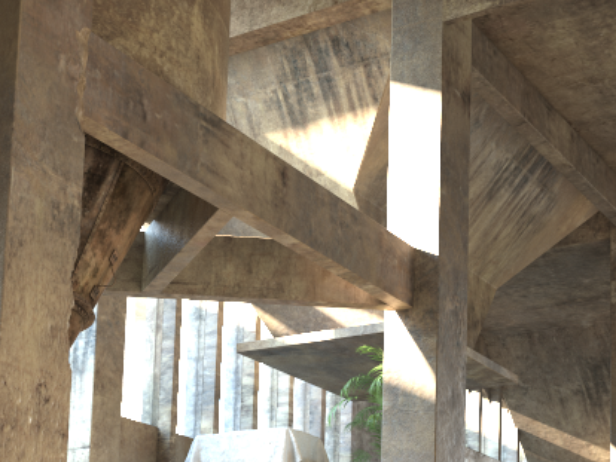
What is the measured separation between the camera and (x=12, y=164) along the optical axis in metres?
7.61

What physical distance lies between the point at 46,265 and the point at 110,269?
388 centimetres

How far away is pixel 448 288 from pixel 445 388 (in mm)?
1071

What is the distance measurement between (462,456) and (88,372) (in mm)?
4896

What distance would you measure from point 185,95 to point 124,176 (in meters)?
0.89

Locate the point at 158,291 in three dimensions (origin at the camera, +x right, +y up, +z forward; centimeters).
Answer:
(-153, -61, 1353)

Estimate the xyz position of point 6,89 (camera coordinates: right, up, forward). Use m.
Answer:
(-1.74, 0.81, 7.79)

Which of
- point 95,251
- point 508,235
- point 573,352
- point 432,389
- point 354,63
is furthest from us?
point 573,352

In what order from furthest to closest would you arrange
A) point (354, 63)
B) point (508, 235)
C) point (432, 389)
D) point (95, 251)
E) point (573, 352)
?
point (573, 352), point (508, 235), point (354, 63), point (432, 389), point (95, 251)

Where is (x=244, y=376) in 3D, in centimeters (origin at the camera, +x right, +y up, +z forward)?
(-90, -207, 1893)

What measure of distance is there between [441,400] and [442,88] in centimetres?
334

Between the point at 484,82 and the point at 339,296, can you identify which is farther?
the point at 484,82

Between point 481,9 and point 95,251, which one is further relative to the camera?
point 481,9

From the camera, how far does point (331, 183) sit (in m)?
16.8

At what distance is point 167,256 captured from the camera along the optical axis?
12.8 m

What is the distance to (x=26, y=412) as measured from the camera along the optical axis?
731 cm

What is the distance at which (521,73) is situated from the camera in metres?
17.2

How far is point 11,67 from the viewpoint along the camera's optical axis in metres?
7.83

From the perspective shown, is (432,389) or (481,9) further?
(481,9)

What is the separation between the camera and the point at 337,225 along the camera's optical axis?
41.8 feet

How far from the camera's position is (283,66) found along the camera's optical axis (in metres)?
16.5

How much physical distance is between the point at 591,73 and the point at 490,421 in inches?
427

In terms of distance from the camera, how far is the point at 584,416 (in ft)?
86.7
